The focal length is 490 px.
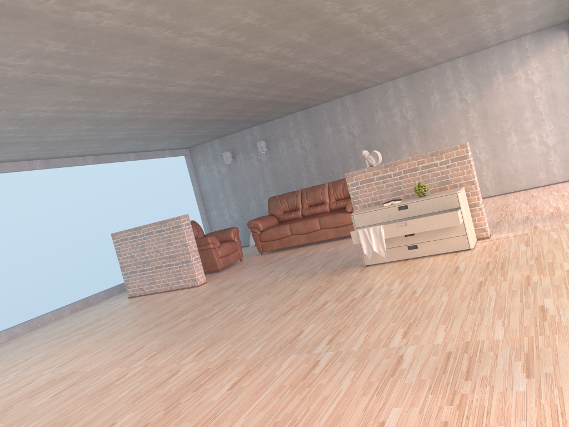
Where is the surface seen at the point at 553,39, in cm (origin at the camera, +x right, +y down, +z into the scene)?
(428, -277, 785)

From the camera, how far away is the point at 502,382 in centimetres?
222

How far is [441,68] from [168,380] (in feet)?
24.0

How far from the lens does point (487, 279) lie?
384 cm

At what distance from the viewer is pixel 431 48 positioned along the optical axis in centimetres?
701

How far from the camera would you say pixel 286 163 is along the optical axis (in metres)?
10.2

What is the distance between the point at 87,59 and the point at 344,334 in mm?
2923

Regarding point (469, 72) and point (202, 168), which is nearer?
point (469, 72)

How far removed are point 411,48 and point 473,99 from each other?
7.89 feet

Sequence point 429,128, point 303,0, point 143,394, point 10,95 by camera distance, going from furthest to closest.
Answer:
1. point 429,128
2. point 10,95
3. point 303,0
4. point 143,394

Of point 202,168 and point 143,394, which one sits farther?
point 202,168

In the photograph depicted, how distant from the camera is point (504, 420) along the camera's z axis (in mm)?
1921

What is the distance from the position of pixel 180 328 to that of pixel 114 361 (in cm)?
75

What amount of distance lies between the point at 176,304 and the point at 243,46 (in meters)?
3.27

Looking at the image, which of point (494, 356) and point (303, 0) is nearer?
point (494, 356)

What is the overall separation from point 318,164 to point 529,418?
27.0ft

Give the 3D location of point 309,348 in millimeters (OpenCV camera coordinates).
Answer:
(167, 908, 3321)

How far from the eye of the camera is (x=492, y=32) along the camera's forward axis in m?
7.04

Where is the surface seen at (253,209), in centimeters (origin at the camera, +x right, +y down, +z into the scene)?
(-69, -8, 1077)

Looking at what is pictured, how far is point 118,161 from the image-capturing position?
9.29 metres

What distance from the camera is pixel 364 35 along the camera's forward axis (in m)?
5.41

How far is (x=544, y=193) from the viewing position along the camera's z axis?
7490mm

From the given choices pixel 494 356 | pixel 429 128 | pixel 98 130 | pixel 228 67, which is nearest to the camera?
pixel 494 356
